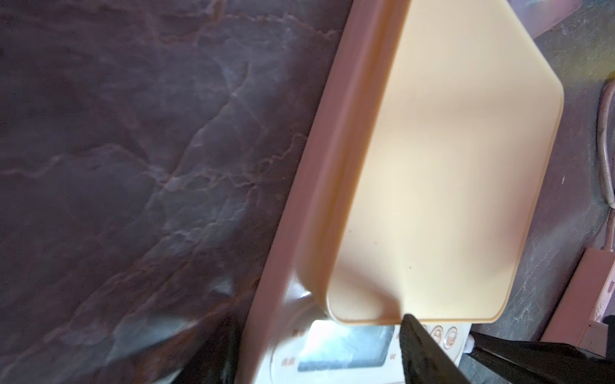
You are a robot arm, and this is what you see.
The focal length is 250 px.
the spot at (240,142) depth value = 90 mm.
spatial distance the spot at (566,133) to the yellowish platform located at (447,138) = 234 mm.
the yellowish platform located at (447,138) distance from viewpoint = 94 mm.
